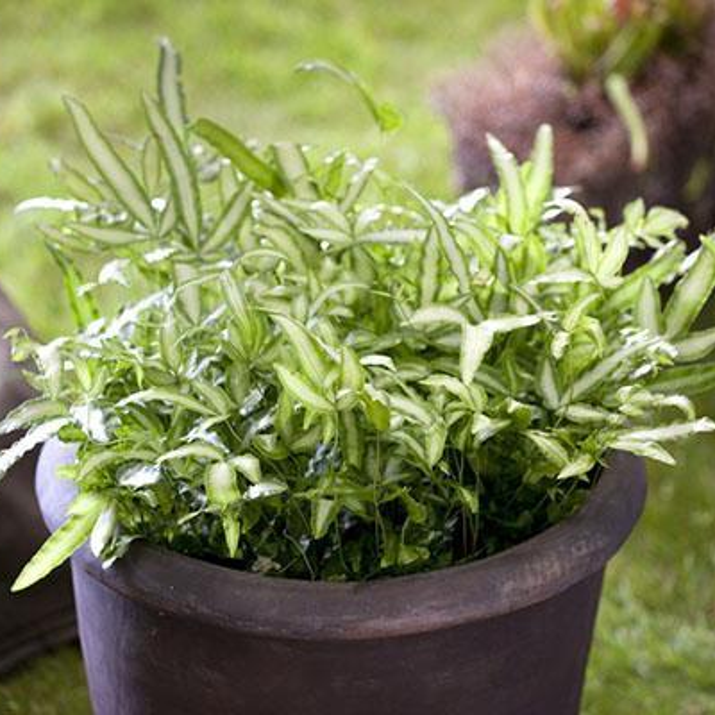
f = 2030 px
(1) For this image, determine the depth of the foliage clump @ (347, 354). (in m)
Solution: 1.18 m or so.
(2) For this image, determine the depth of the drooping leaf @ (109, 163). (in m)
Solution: 1.31 m or so.
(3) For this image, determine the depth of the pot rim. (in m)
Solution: 1.19 m or so.
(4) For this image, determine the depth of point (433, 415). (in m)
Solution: 1.20 m or so.
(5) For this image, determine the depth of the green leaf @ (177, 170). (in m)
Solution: 1.32 m or so.
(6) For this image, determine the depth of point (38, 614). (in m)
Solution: 1.71 m or so.
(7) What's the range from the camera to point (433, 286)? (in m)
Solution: I'd say 1.28 m.
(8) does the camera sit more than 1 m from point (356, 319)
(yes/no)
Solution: yes
